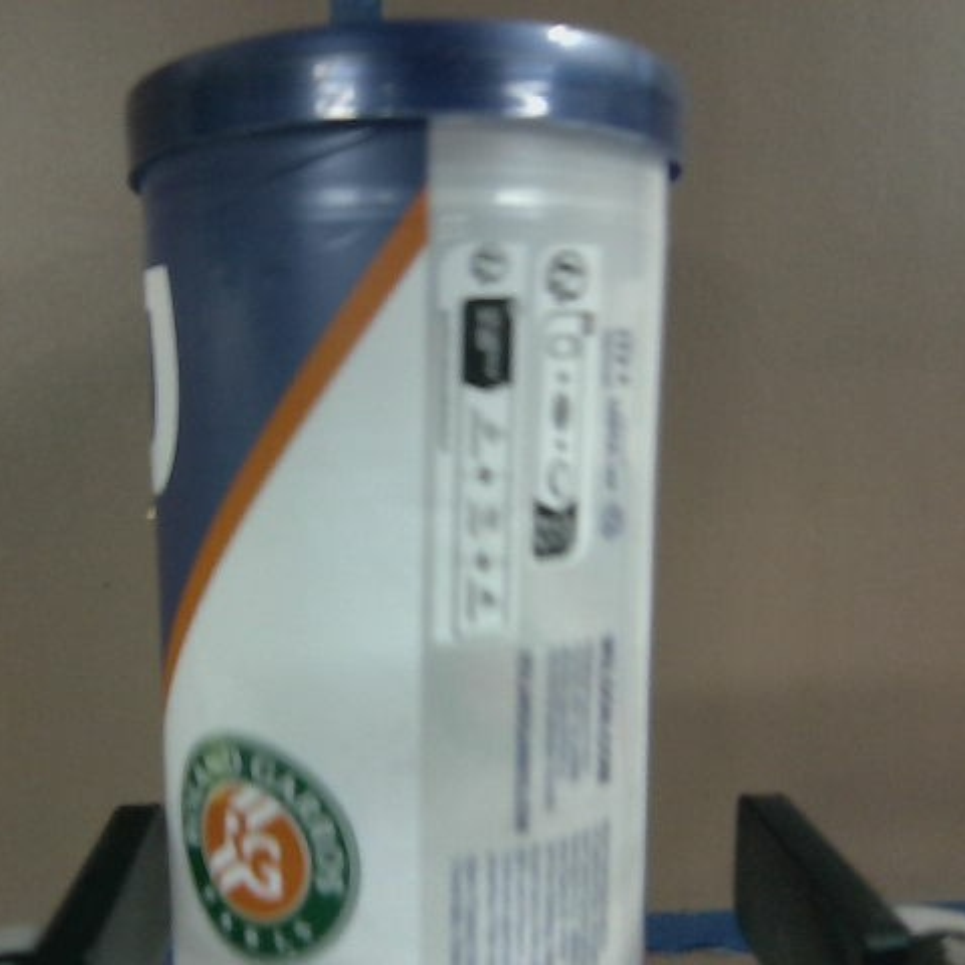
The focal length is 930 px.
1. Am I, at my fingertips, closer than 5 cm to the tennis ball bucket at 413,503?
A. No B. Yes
A
